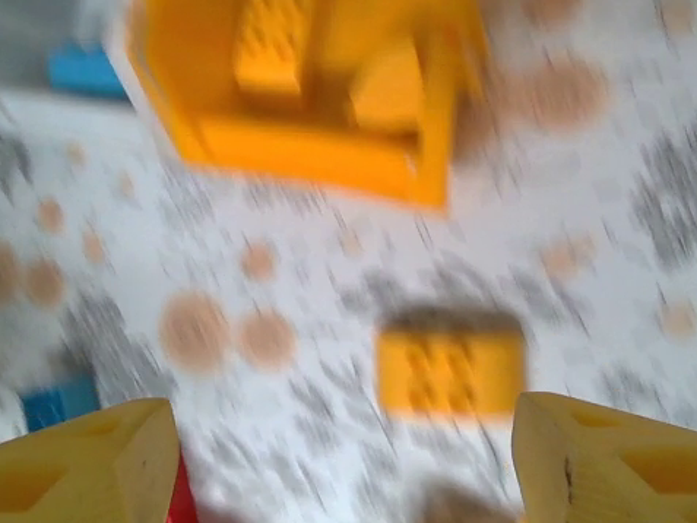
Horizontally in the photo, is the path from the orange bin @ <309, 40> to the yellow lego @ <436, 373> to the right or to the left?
right
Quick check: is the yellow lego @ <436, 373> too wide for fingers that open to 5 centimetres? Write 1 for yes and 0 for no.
0
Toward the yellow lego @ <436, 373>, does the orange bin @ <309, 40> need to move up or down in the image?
down
